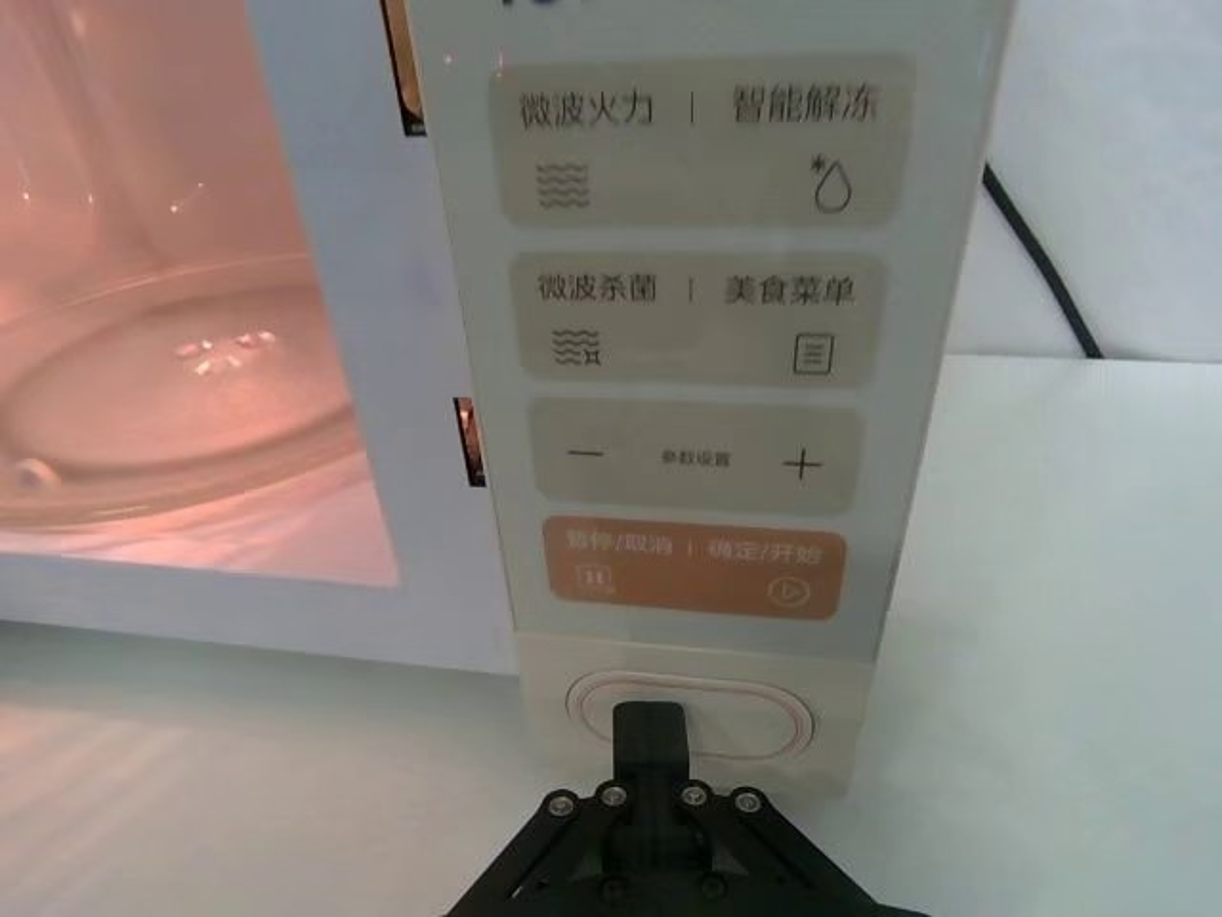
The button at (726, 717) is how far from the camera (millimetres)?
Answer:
173 mm
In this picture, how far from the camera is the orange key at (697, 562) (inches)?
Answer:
5.9 in
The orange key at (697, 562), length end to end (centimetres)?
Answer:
5.9 cm
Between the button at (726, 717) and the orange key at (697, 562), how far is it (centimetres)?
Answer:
4.7 cm
